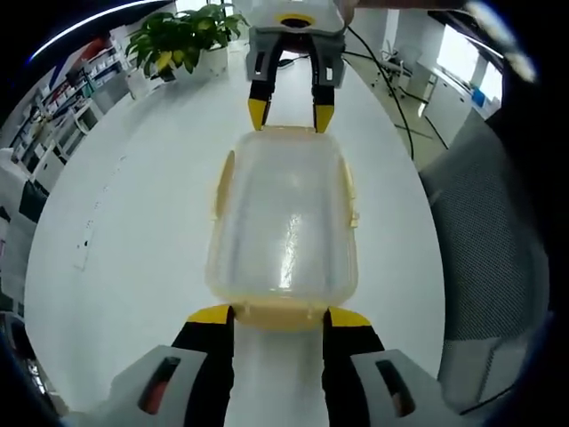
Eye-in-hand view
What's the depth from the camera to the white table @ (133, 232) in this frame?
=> 21.5 centimetres
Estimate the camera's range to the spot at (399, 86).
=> 223.1 centimetres
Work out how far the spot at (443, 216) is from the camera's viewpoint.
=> 22.8 centimetres
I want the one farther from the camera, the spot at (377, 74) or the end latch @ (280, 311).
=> the spot at (377, 74)
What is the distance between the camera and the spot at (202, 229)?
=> 21.7 centimetres
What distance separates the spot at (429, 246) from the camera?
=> 20.1 centimetres
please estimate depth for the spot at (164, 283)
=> 18.4 centimetres
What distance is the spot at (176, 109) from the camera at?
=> 37.4 centimetres
